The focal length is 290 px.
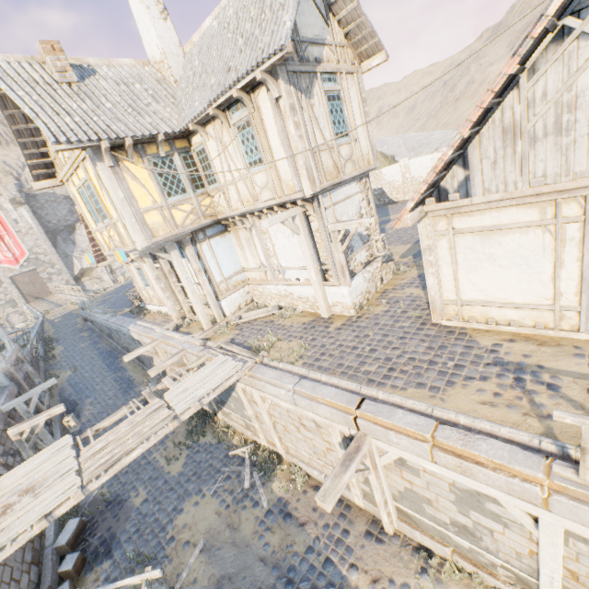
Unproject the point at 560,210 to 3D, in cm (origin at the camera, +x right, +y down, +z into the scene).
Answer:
(468, -148, 519)

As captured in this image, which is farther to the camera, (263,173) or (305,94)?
(263,173)

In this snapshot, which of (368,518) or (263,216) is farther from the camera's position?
(263,216)

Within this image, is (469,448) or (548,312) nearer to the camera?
(469,448)

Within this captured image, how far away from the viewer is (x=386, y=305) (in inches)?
375

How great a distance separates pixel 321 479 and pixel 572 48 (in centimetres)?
1010

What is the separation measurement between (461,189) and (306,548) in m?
8.73

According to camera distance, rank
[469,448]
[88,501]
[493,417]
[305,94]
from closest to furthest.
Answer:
[469,448] < [493,417] < [305,94] < [88,501]

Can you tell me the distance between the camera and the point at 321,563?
6578 millimetres

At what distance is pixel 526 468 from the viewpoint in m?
3.96

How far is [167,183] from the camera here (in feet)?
31.9

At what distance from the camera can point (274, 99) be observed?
728cm

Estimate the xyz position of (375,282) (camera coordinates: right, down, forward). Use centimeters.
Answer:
(290, -44, 1049)

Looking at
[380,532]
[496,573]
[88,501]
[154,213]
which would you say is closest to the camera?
[496,573]

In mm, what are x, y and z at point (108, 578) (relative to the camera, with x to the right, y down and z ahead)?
(-4857, 7400, 7676)

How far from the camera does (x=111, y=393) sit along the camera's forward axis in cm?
1612

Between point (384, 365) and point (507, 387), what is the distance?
92.7 inches

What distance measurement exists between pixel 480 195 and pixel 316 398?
5354mm

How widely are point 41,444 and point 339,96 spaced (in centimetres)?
1711

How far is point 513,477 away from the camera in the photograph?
159 inches

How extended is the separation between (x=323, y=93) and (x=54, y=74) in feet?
25.7

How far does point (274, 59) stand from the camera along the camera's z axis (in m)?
6.43

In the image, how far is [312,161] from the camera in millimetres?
7914
